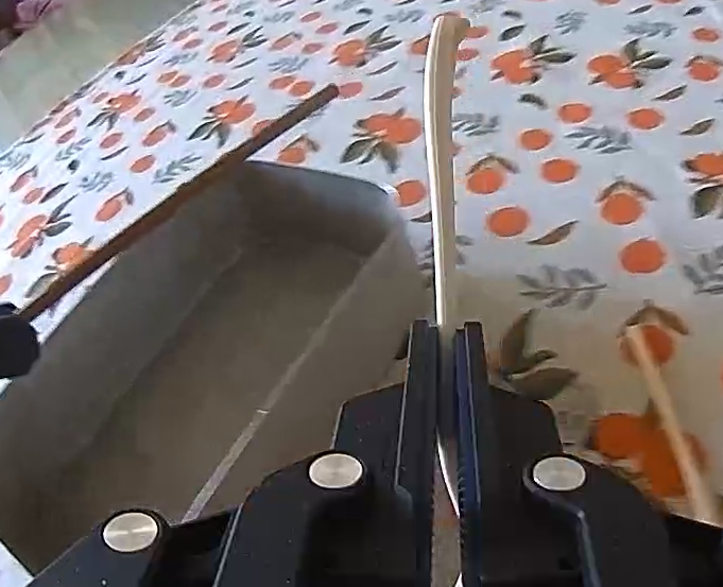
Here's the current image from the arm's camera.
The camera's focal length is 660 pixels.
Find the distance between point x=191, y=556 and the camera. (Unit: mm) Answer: 79 mm
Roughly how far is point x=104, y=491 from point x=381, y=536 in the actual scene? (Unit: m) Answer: 0.233 m
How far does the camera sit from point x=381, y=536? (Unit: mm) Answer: 79 mm
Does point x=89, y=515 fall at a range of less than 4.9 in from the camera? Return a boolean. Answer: False
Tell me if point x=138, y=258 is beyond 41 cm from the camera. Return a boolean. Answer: False
